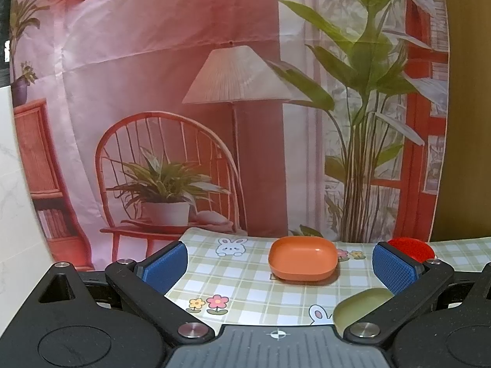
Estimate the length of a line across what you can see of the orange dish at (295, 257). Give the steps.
Real span ≈ 15.3 cm
Edge pixels: (268, 258), (337, 258)
Apparent span = 337 - 268 = 69 px
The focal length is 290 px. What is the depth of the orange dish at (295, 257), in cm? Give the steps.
Depth = focal length · real span / apparent span = 290 · 15.3 / 69 = 64.3 cm
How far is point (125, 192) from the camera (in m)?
0.742
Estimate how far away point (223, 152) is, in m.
0.691
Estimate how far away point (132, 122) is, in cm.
65.3
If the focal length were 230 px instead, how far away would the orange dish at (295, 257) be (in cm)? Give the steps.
Depth = focal length · real span / apparent span = 230 · 15.3 / 69 = 51.0 cm
